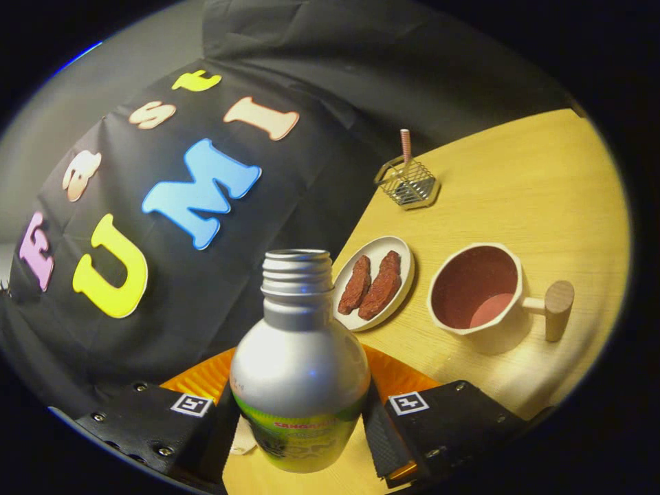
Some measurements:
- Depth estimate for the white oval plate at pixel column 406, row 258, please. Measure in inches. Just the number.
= 14.8
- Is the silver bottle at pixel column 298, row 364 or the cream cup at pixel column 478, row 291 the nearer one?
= silver bottle
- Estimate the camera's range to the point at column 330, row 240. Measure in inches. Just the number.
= 26.8
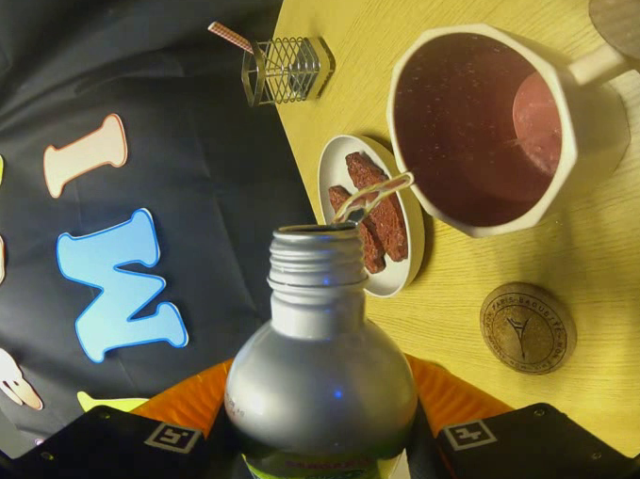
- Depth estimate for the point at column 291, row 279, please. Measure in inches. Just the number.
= 3.5
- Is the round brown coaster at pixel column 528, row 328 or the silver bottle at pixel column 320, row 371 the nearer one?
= silver bottle
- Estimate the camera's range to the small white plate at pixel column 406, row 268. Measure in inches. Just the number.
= 11.0
